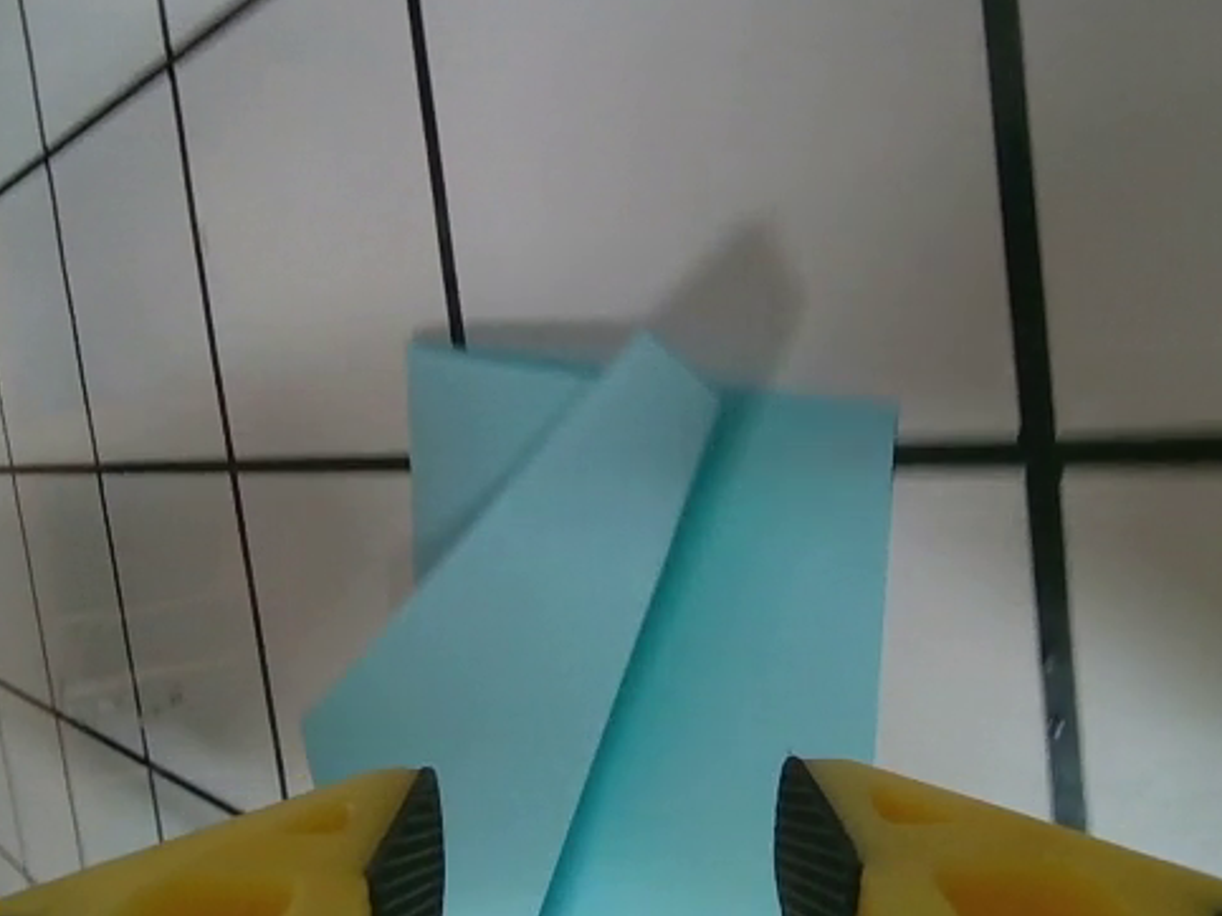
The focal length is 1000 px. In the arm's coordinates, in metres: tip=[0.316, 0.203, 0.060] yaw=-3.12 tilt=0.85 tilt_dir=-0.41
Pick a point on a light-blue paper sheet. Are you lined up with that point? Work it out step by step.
Light-blue paper sheet: pixel (643, 618)
Where the gripper would land, going straight down: (886, 673)
Gap right in the picture ≈ -0.039 m
Gap up in the picture ≈ 0.000 m
Picture right, in the arm's axes = (cos(yaw), sin(yaw)) = (cos(-3.12), sin(-3.12)) = (-1.000, -0.022)
Picture up, in the arm's axes = (-sin(yaw), cos(yaw)) = (0.022, -1.000)
Move = gap right · picture right + gap up · picture up = -0.039 · (-1.000, -0.022) + 0.000 · (0.022, -1.000) = (0.039, 0.001) m
New position = tip + move = (0.316, 0.203) + (0.039, 0.001) = (0.355, 0.204) m
Length of the move = √(0.039² + 0.001²) = 0.039 m
Lined up (within 0.02 m)? 0.039 ≥ 0.02, so no
